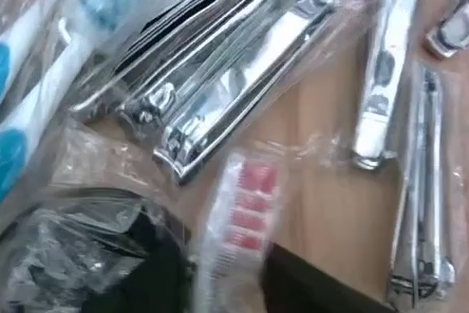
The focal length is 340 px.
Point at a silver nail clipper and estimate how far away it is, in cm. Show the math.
Location: (388, 53)
Endpoints: (364, 79), (398, 86)
Apparent span = √((398 - 364)² + (86 - 79)²) = 35 px
Physical span ≈ 1.0 cm
Depth = focal length × physical span / apparent span = 340 × 1.0 / 35 = 9.7 cm
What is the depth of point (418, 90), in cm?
11.0
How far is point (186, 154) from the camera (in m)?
0.10
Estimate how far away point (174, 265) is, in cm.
9.1
